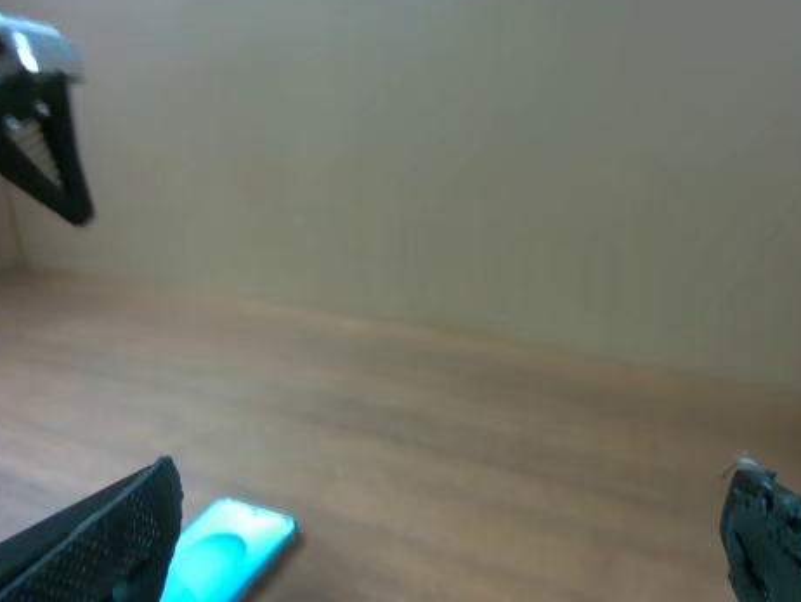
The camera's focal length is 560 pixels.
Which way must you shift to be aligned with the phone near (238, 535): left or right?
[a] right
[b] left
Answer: b
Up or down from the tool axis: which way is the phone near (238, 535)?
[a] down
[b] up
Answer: a
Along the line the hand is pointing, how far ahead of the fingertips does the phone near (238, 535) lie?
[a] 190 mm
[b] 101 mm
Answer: a
